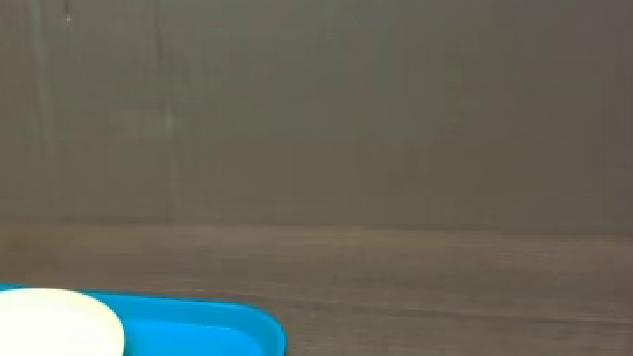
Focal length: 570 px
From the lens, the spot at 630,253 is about 22.7 in away.
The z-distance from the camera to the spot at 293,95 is 23.1 in.
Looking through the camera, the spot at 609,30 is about 22.1 in away.
